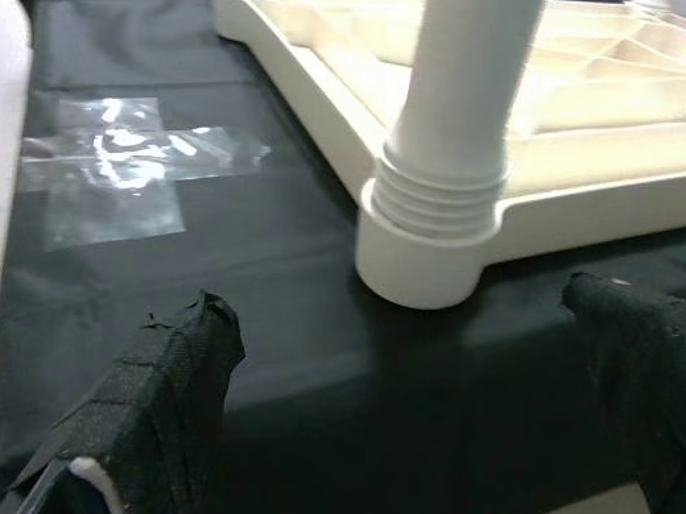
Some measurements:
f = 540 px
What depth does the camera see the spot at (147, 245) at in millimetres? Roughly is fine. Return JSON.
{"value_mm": 208}
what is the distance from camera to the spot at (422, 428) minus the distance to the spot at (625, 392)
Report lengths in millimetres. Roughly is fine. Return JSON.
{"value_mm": 94}
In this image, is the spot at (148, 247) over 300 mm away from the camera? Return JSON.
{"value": false}
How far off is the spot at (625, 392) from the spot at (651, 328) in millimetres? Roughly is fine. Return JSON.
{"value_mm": 12}
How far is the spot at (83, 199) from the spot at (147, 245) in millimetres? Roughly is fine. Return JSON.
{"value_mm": 43}
